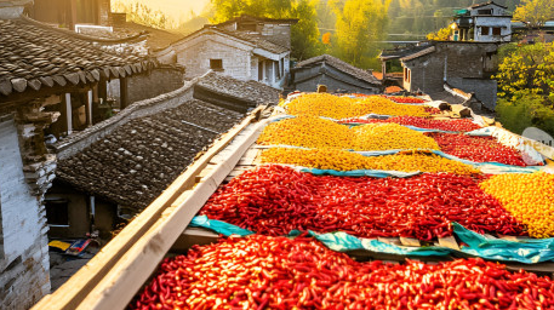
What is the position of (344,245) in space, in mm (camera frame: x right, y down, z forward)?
(571, 743, 3727)

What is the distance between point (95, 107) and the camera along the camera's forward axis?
15.3 m

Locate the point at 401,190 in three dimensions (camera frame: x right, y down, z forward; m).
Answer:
(1.41, 0.40, 4.99)

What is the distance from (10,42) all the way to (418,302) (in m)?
6.03

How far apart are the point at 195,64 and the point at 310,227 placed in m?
22.5

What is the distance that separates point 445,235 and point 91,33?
527 inches

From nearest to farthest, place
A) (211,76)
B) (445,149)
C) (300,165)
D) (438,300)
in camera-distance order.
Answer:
(438,300)
(300,165)
(445,149)
(211,76)

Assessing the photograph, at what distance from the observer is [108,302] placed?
9.11 feet

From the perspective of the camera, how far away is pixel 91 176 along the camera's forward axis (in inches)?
399

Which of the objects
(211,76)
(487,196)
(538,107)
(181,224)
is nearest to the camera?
(181,224)

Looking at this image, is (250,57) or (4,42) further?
(250,57)

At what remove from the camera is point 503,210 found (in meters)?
4.30

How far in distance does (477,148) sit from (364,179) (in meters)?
2.91

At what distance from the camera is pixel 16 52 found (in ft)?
19.0

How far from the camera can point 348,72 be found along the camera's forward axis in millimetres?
31384

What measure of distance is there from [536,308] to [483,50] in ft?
104

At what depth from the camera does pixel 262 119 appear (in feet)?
30.2

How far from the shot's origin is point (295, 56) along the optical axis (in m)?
42.3

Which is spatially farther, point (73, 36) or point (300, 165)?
point (73, 36)

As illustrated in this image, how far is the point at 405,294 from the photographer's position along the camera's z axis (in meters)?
2.92

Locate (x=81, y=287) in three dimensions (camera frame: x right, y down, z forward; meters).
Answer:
(-1.17, 0.80, 2.83)

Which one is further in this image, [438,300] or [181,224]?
[181,224]

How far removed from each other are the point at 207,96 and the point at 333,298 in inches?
672
